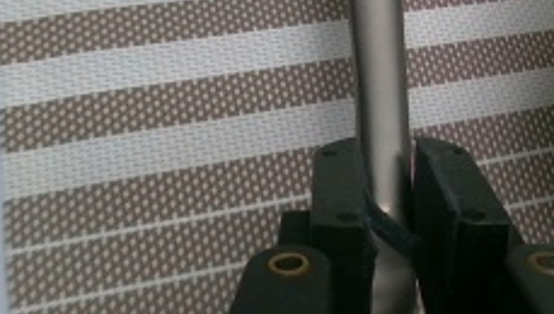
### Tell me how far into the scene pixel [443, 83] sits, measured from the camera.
13.7 cm

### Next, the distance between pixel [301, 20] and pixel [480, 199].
7.9 cm

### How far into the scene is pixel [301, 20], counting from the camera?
14.1 cm

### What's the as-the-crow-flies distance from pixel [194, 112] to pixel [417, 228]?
6.3 cm

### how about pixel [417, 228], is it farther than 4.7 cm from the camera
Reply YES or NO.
YES

